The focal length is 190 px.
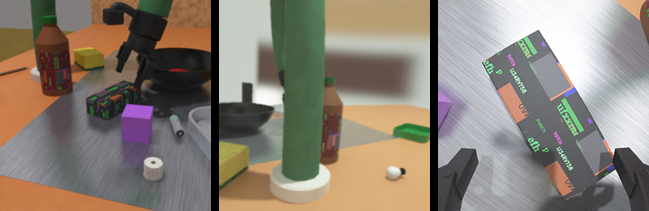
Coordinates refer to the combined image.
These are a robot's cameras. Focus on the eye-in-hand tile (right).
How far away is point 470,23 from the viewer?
0.160m

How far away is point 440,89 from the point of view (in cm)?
15.8

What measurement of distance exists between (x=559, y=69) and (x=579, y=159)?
0.063 metres

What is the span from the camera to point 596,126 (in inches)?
5.01

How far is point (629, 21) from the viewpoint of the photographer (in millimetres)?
163

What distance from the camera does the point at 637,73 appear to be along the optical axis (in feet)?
0.529

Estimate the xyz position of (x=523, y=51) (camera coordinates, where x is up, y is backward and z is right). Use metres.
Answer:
(0.037, -0.128, -0.014)

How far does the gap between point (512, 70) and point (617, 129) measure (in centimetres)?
10.2

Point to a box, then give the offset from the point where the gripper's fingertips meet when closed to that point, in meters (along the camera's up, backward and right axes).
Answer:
(550, 114), offset (0.023, -0.024, 0.004)

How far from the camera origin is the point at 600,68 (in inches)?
6.33

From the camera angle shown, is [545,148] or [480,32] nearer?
[545,148]

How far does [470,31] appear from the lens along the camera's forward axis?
0.160 m

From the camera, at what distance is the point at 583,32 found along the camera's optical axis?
161 millimetres

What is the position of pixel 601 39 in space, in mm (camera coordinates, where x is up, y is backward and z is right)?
(59, -162, 52)

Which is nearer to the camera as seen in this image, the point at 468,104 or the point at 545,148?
the point at 545,148

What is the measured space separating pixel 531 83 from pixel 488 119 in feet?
0.184

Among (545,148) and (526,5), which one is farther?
(526,5)

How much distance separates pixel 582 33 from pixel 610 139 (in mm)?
96
